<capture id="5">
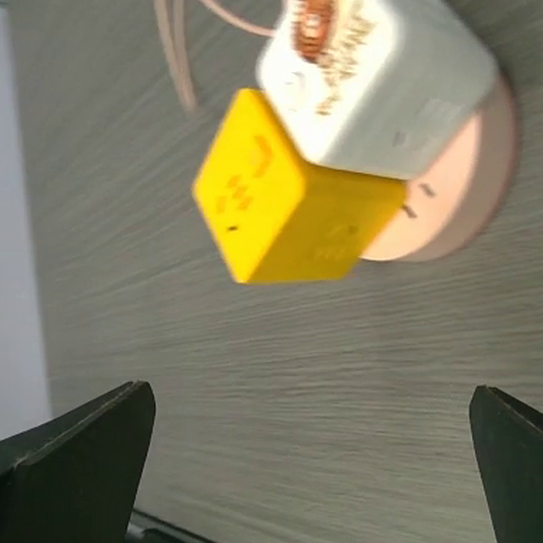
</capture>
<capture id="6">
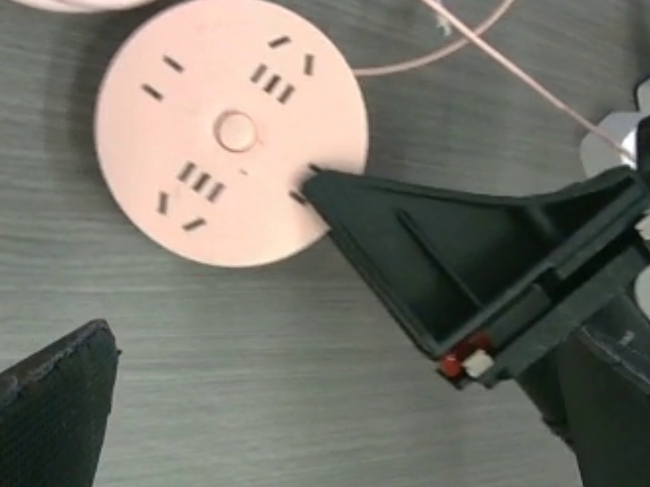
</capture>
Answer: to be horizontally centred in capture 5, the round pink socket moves left.
